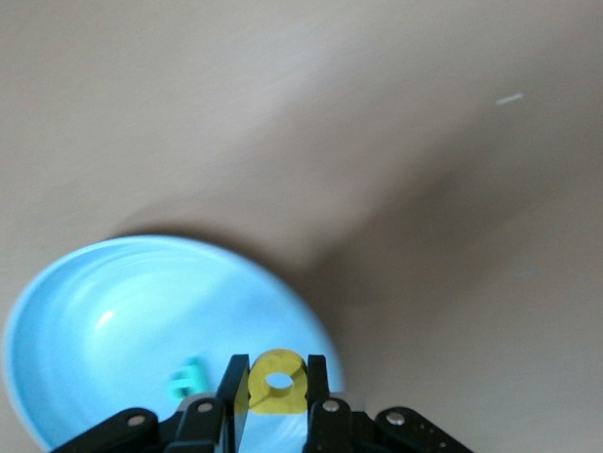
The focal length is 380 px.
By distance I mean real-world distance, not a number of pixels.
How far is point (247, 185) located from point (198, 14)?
0.085m

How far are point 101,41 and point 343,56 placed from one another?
0.120m

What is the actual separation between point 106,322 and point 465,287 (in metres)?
0.212

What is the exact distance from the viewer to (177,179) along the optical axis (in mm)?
206

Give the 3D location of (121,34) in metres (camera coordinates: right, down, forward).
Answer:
(-0.089, -0.095, 0.187)

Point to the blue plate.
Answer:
(102,328)

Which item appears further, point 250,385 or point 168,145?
point 168,145

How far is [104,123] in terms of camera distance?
20.0cm

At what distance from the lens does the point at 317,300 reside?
0.727 ft

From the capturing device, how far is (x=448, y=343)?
0.225 metres

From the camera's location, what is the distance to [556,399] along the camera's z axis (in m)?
0.232

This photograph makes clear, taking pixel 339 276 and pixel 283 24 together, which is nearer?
pixel 283 24

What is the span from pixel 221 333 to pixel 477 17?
0.212 meters

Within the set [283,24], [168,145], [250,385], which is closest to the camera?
[250,385]

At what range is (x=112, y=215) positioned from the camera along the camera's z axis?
0.704 feet

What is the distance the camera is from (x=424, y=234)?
207 mm

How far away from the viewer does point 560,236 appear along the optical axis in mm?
202

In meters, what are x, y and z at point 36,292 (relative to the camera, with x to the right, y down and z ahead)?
(-0.149, 0.037, 0.210)
